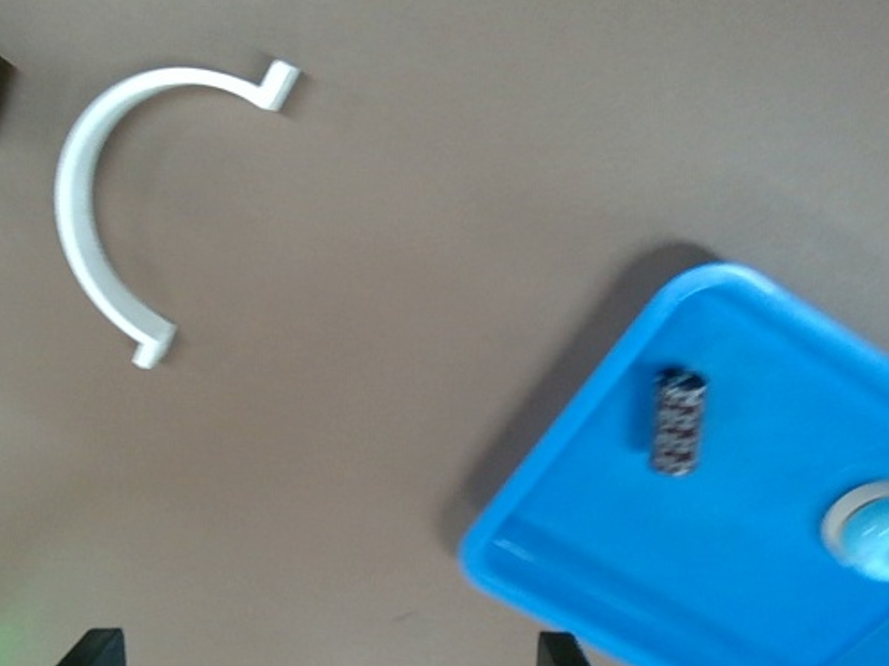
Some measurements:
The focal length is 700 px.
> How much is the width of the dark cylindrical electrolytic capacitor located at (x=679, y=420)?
2.7 centimeters
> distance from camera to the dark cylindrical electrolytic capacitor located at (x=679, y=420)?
41.6 centimeters
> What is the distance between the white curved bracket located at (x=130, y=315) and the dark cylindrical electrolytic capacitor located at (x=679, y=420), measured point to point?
33.8 centimeters
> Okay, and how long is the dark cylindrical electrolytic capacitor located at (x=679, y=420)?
6.6 centimeters
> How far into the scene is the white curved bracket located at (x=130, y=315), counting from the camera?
42.6 centimeters
